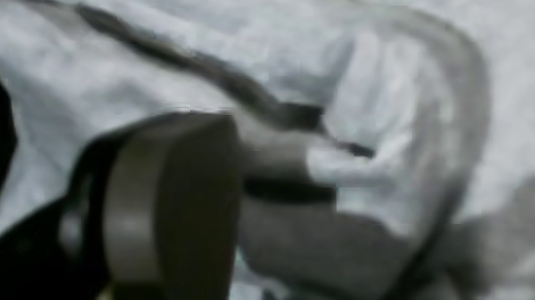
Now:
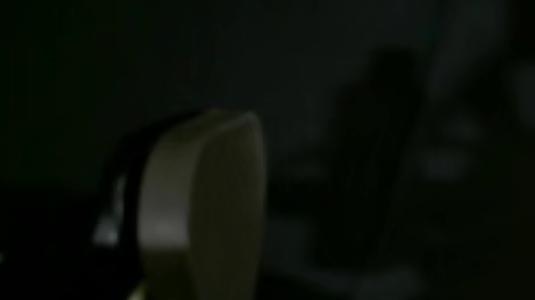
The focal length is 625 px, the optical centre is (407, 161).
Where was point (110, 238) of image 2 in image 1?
on the gripper
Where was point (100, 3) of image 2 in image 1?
out of view
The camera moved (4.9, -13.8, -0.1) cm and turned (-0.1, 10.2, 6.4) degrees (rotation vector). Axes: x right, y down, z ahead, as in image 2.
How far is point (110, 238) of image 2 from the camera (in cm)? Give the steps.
In image 1: it moves with the camera, so can't triangulate
Estimated depth ~ 7.3 cm
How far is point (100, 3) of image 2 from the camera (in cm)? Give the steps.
In image 1: out of view, so can't triangulate
Estimated depth ~ 22.7 cm
